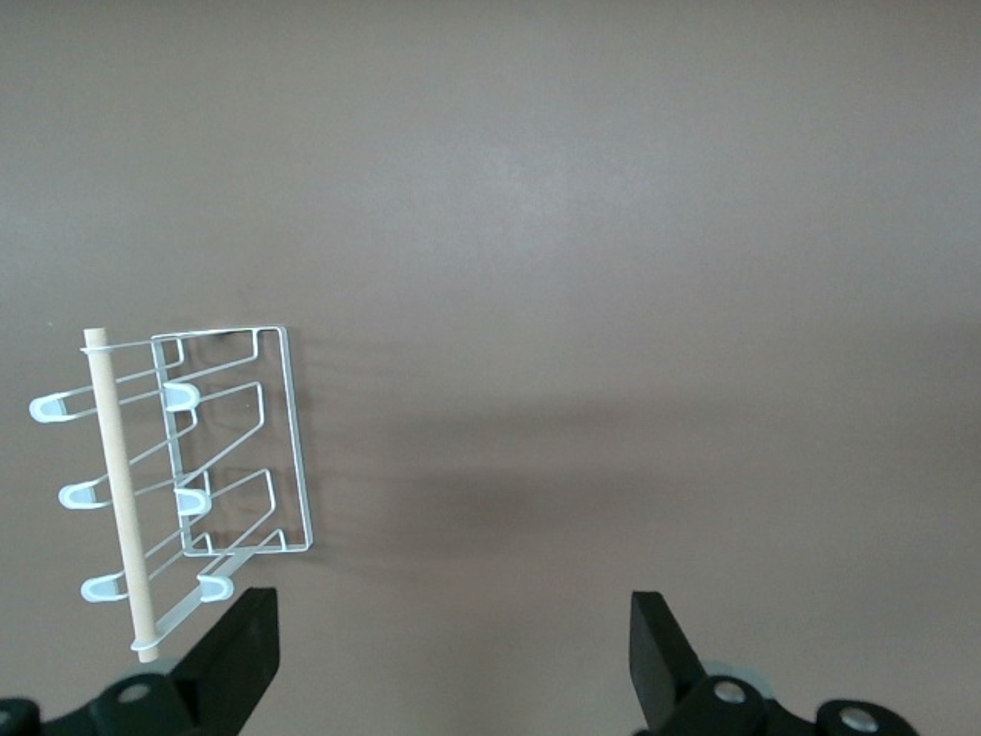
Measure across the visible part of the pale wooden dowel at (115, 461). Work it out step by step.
Physical size: about 25.2 cm
Opposite edges: (94, 329), (148, 662)
Size in pixels = sqrt((148 - 94)^2 + (662 - 329)^2) = 337 px
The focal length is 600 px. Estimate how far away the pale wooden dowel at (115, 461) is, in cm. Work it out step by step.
Depth = focal length * physical size / size in pixels = 600 * 25.2 / 337 = 44.9 cm
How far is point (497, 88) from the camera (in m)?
0.521
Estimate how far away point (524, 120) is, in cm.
52.4
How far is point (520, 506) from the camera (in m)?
0.583
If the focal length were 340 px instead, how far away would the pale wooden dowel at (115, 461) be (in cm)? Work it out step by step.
Depth = focal length * physical size / size in pixels = 340 * 25.2 / 337 = 25.4 cm
